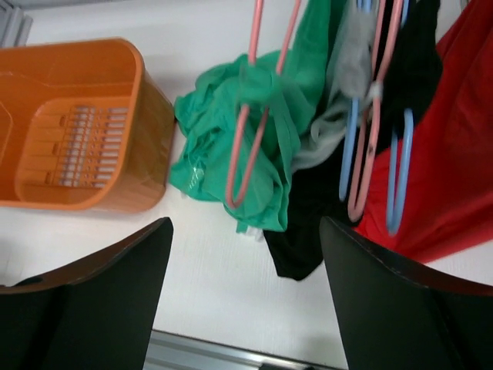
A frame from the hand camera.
For the fingers to line up with the green cloth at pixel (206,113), the hand should shift 7.0 cm to the left.
Ignoring sideways offset, the green cloth is ahead of the fingertips along the gripper's axis by 34.5 cm.
